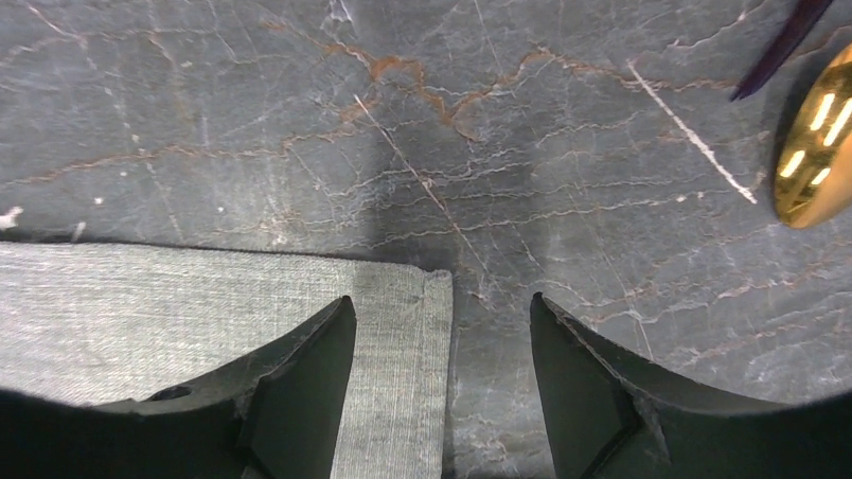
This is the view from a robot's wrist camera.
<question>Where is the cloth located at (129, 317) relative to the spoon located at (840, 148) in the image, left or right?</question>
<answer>left</answer>
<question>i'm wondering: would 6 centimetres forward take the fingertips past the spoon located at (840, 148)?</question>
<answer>yes</answer>
